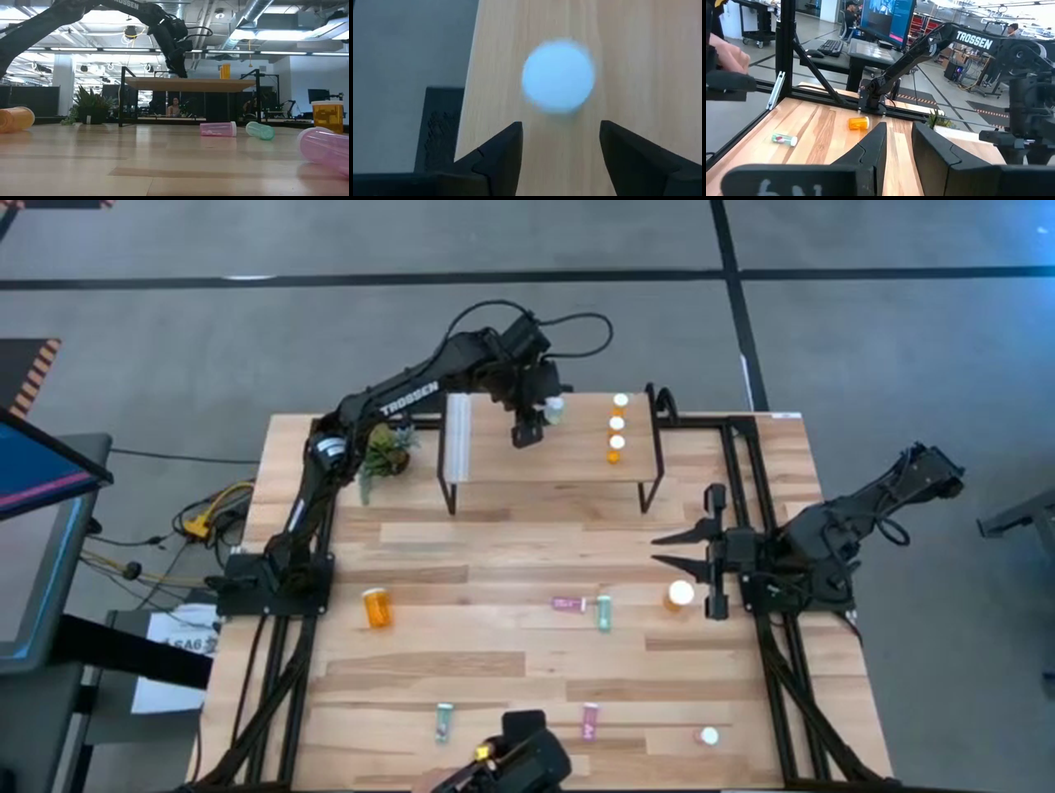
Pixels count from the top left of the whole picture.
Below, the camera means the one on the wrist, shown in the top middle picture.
| depth of the white cap @ (x=558, y=85) (cm) | 7.3 |
| gripper-frame in-plane fingertip move to the white cap @ (x=558, y=85) (cm; count right and down as positive) | (-0.4, -3.3) |
